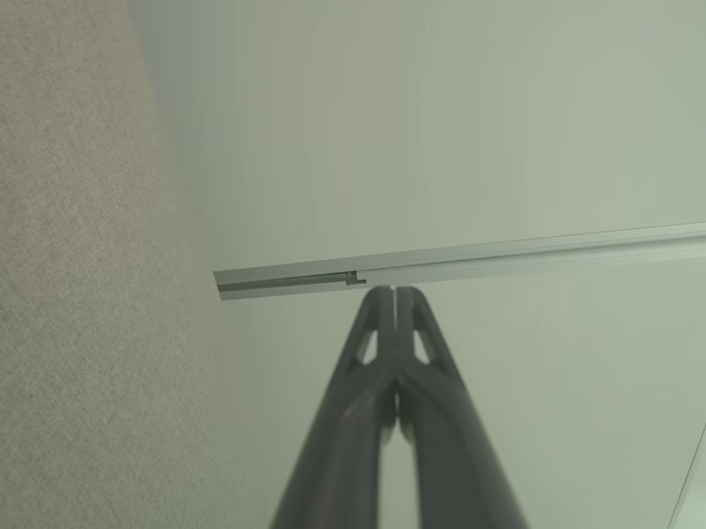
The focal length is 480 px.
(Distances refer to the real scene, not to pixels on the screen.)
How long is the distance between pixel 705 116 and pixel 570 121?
226 millimetres

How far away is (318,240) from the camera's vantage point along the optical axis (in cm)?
81.7

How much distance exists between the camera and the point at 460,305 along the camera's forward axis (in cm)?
87.1

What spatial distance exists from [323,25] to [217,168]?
0.858 feet

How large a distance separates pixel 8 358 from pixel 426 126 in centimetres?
62.0

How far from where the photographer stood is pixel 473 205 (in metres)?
0.782

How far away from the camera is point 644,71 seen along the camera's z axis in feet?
2.194

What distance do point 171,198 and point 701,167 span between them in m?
0.815

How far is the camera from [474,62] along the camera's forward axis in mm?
670

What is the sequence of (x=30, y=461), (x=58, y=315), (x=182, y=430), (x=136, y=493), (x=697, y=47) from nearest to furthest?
(x=30, y=461) < (x=58, y=315) < (x=136, y=493) < (x=182, y=430) < (x=697, y=47)

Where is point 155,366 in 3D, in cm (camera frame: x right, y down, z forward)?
(-12.8, 6.7, 33.0)

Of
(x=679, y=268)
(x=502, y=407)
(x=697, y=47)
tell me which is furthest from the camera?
(x=502, y=407)

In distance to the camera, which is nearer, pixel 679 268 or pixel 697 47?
pixel 697 47

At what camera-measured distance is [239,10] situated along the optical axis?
0.643 m

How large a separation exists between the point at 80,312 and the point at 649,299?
932mm

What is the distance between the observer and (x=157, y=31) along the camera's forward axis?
0.656 metres

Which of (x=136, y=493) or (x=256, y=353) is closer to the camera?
(x=136, y=493)

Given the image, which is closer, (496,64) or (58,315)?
(58,315)

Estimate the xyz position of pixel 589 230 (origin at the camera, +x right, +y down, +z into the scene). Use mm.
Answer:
(419, -62, 803)

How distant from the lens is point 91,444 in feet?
0.836

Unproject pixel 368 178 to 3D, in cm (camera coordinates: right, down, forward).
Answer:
(2.9, -13.8, 76.0)

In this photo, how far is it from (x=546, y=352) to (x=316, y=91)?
0.655 meters

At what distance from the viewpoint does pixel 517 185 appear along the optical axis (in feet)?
2.507
